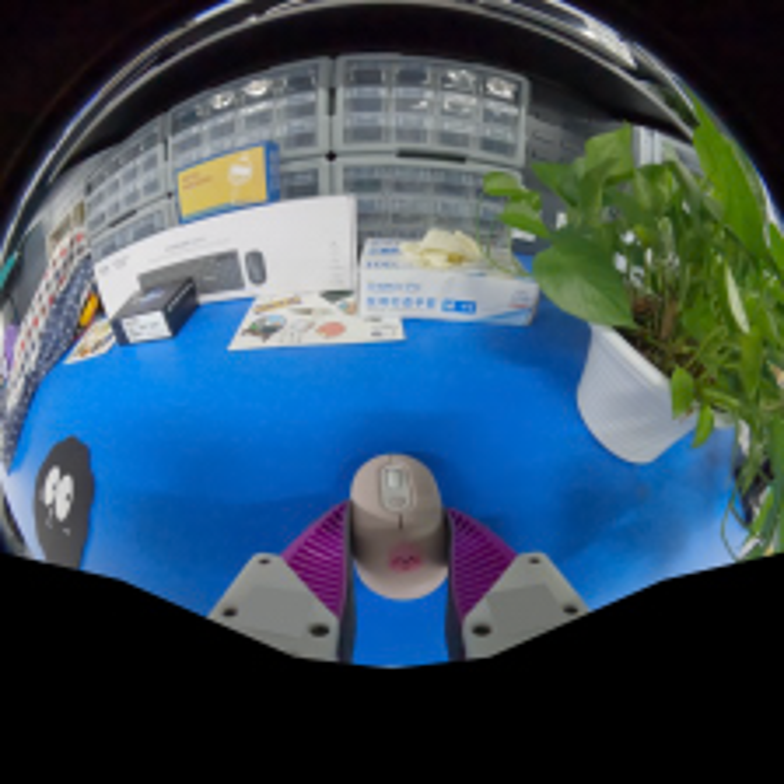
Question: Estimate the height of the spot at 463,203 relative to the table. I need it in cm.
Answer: Around 12.7cm

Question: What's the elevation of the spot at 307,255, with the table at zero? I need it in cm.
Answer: Around 6.2cm

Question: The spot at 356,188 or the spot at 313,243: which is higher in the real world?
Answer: The spot at 356,188

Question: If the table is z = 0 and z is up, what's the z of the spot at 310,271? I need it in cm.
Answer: Around 3.8cm

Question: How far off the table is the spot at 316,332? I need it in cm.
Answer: Around 0.0cm

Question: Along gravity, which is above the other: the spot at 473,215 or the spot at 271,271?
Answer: The spot at 473,215

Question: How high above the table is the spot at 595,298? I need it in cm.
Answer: Around 13.5cm

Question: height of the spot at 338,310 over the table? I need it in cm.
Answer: Around 0.0cm

